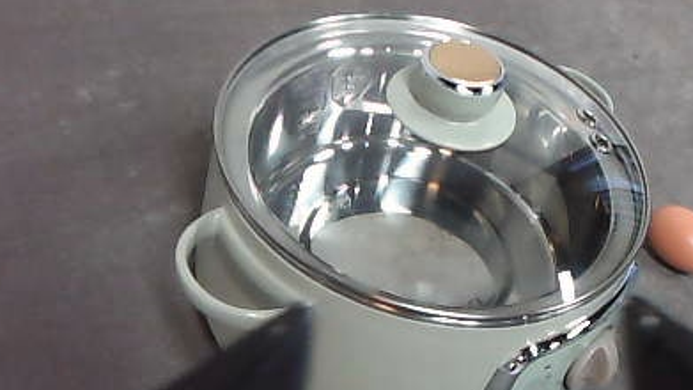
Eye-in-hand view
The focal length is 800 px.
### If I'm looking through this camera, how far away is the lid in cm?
53.9cm

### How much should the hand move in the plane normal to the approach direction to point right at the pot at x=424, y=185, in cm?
left by 2.8cm, then down by 13.0cm

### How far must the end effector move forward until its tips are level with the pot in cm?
38.4cm

